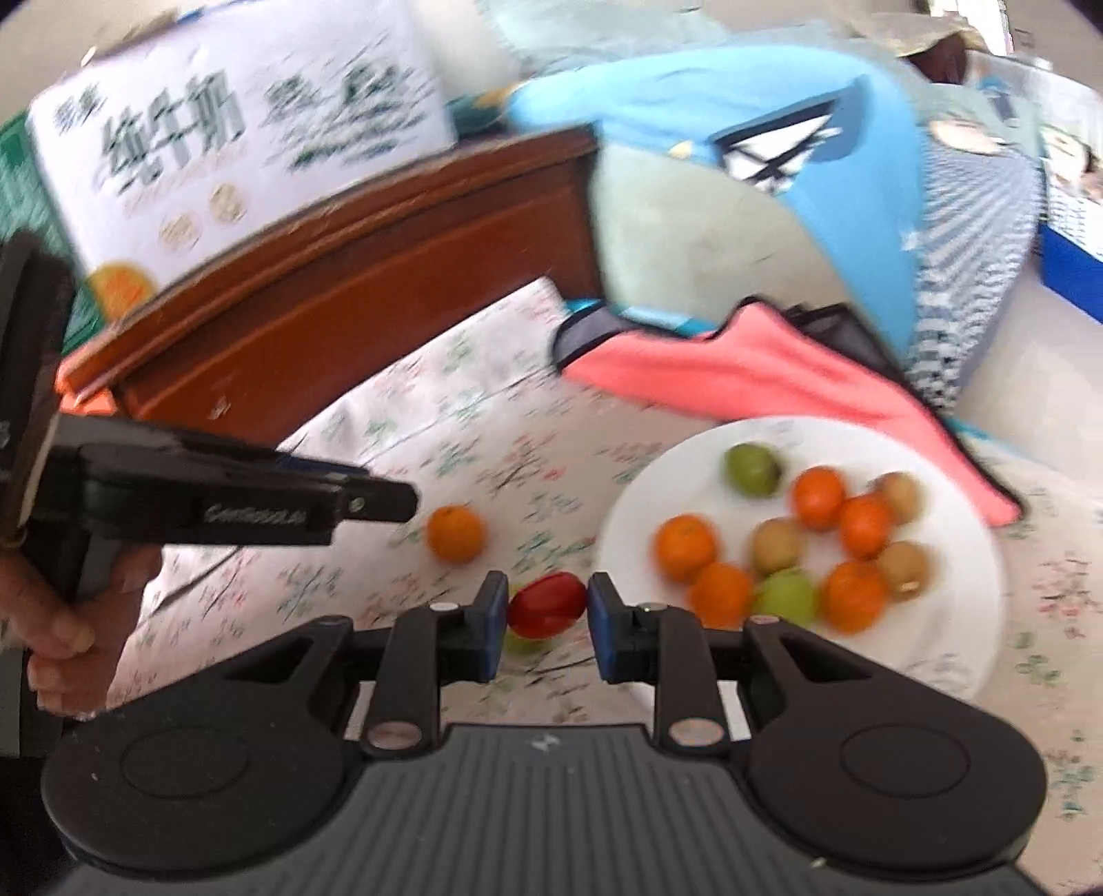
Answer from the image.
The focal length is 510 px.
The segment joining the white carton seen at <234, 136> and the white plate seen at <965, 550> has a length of 52.9 cm.
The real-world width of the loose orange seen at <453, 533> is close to 3.4 cm.
